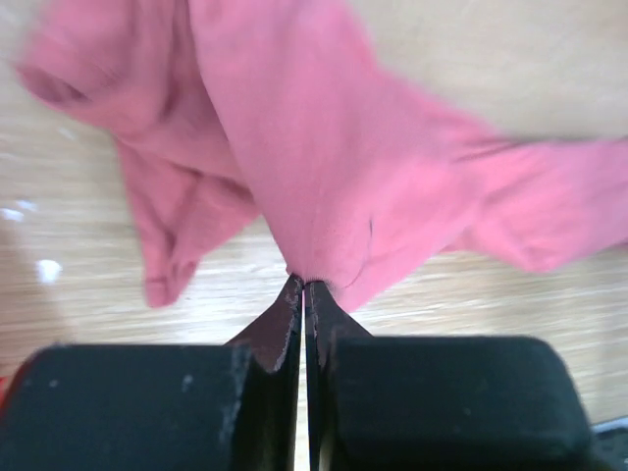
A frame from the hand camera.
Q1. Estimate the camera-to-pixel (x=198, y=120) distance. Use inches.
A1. 10

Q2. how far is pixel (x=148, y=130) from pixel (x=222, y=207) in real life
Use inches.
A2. 3

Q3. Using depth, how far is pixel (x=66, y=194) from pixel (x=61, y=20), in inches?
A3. 4

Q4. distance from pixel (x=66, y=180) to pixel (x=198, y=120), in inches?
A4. 4

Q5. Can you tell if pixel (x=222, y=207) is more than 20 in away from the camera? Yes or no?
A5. No

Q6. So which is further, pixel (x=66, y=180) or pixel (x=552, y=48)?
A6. pixel (x=552, y=48)

